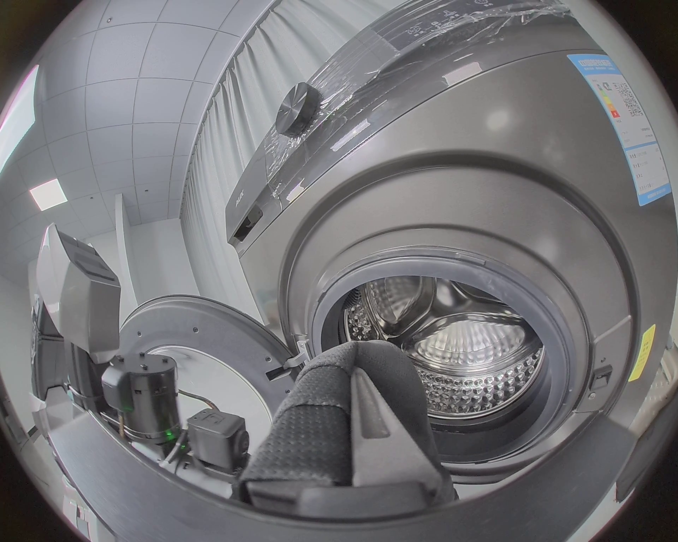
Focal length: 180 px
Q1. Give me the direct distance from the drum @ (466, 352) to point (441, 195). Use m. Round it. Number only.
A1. 0.44

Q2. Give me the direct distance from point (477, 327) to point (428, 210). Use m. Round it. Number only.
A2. 0.41

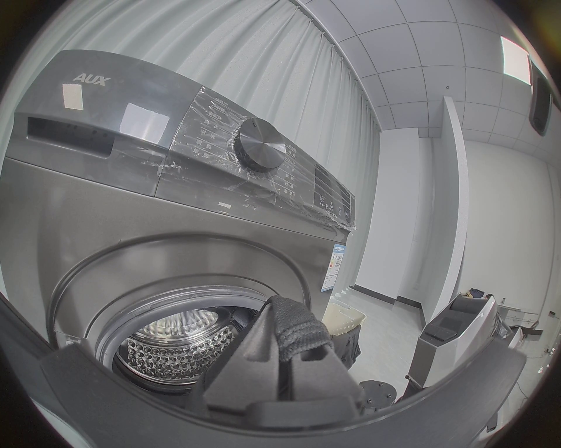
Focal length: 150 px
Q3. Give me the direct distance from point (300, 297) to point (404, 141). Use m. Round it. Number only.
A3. 3.17

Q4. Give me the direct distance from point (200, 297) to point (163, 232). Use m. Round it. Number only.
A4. 0.08

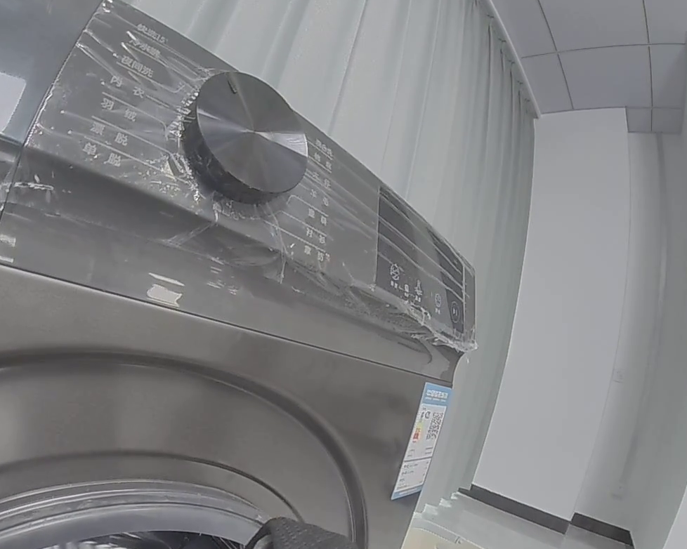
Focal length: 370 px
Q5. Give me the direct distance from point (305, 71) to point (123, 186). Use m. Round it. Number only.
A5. 0.98

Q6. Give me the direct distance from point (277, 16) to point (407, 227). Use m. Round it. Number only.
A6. 0.92

